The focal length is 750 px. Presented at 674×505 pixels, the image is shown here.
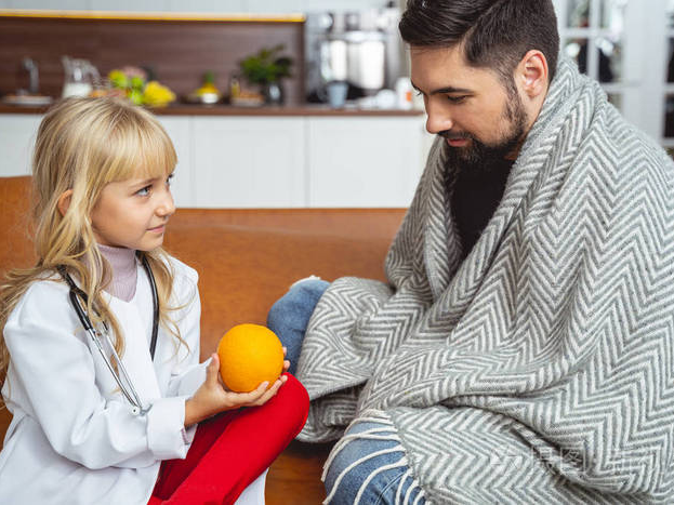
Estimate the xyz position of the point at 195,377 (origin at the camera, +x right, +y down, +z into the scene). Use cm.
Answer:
(-23, 20, 122)

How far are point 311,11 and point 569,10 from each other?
1.86 metres

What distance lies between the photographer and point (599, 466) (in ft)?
3.48

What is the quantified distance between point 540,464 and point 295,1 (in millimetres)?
4168

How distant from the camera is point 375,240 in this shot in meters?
1.94

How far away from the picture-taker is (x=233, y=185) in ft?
12.6

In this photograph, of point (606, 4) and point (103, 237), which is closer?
point (103, 237)

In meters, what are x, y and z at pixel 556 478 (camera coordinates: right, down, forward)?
(0.33, 0.34, 1.12)

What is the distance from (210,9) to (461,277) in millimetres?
3929

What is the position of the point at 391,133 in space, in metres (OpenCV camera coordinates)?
(0.28, -0.61, 3.83)

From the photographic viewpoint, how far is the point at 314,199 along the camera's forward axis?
13.0ft

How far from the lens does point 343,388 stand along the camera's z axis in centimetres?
142

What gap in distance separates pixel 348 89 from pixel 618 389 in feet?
12.8

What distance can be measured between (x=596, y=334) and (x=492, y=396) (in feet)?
0.61

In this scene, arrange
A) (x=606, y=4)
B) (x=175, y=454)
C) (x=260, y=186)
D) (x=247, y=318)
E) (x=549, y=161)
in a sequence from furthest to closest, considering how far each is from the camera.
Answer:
1. (x=606, y=4)
2. (x=260, y=186)
3. (x=247, y=318)
4. (x=549, y=161)
5. (x=175, y=454)

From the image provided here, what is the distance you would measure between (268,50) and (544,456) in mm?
4355

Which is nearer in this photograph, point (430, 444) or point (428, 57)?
point (430, 444)

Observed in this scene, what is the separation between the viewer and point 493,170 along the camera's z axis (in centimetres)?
150

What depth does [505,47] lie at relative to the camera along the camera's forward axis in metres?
1.33

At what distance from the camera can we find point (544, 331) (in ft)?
3.99

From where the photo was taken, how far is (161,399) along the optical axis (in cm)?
107

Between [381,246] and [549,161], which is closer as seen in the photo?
[549,161]

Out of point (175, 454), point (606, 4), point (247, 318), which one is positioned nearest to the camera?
point (175, 454)
